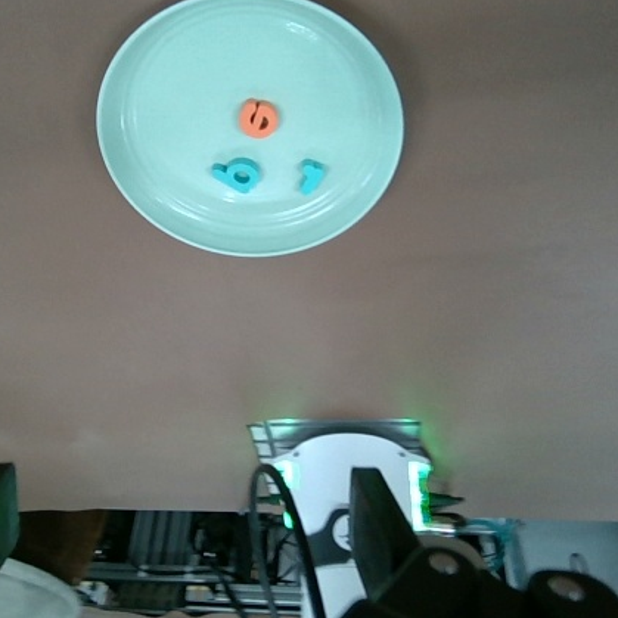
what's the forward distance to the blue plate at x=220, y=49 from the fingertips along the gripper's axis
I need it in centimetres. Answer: Roughly 20.8 centimetres ahead of the tips.
